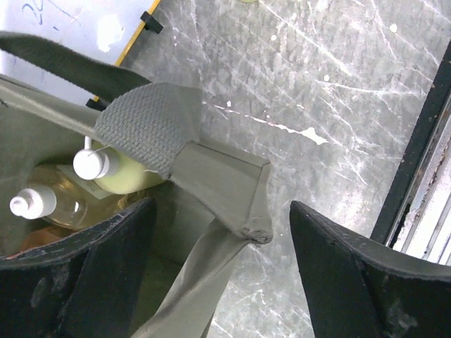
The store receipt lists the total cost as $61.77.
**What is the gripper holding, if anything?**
Nothing clearly; its jaws are apart

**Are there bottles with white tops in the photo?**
Yes, there are

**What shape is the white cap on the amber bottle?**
The cap is round, like a short cylinder.

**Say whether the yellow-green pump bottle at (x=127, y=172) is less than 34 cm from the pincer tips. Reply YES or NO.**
YES.

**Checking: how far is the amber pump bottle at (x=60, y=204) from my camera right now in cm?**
28.1

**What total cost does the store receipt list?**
The receipt lists a total cost of $61.77.

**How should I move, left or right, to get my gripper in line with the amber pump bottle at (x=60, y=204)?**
left

